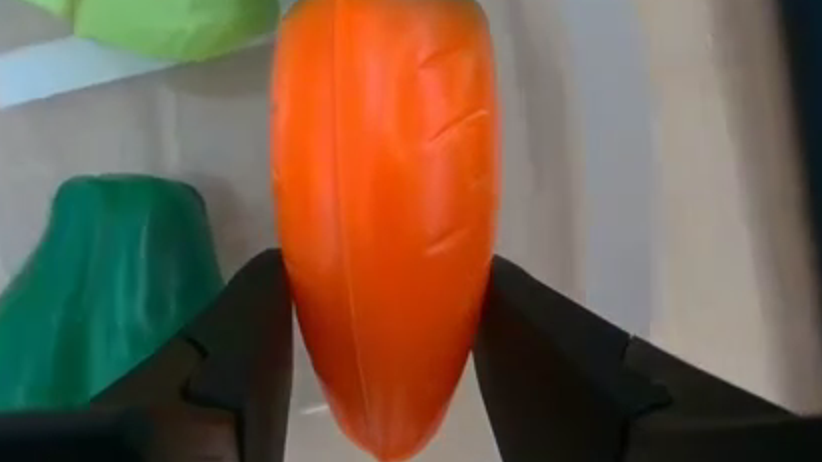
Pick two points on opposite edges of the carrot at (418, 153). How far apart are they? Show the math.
True span: about 3.4 cm
Opposite edges: (273, 153), (499, 153)
Apparent span = 499 - 273 = 226 px
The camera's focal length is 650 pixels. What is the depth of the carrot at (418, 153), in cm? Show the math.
Distance from the camera = focal length * true span / apparent span = 650 * 3.4 / 226 = 9.8 cm
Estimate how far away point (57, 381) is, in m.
0.108
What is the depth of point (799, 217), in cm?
15.4
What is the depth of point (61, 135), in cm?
15.3
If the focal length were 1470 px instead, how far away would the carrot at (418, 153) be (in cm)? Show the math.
Distance from the camera = focal length * true span / apparent span = 1470 * 3.4 / 226 = 22.1 cm
